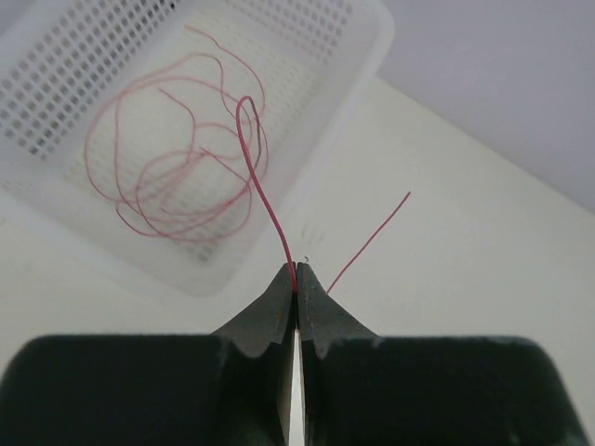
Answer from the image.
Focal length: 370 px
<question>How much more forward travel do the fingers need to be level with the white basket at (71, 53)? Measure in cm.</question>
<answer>Along where the gripper points, the separation between its tips and the white basket at (71, 53) is 25.6 centimetres.</answer>
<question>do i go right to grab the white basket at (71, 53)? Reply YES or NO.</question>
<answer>NO.</answer>
